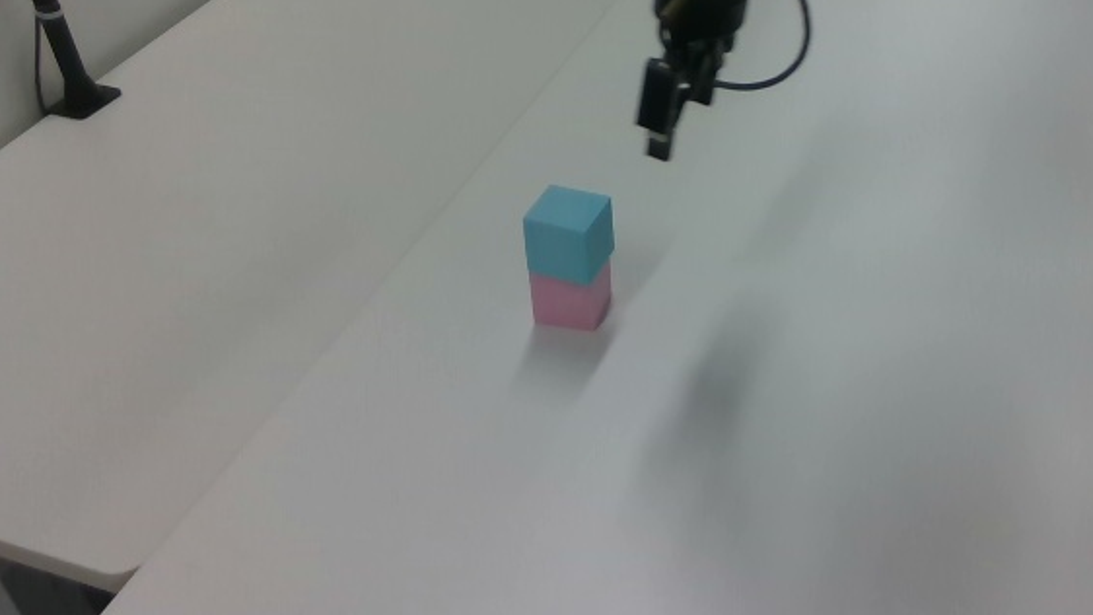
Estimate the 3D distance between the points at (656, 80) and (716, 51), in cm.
8.6
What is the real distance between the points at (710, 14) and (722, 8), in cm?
1.0
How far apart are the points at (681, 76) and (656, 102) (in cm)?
3.9
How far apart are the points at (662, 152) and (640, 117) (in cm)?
5.2
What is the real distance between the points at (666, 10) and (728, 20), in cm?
4.8
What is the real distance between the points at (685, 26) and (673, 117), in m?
0.077
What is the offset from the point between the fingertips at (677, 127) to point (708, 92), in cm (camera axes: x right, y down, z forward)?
2.8, -3.2, 1.8
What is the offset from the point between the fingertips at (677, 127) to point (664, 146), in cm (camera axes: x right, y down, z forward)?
-1.3, 2.0, -4.5
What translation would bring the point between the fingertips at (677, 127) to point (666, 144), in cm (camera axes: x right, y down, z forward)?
-1.2, 1.8, -4.7
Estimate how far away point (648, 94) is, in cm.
91.6
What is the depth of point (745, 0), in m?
0.908
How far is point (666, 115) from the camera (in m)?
0.921
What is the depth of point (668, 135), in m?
0.962
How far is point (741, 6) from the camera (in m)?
0.907
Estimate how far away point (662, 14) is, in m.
0.912
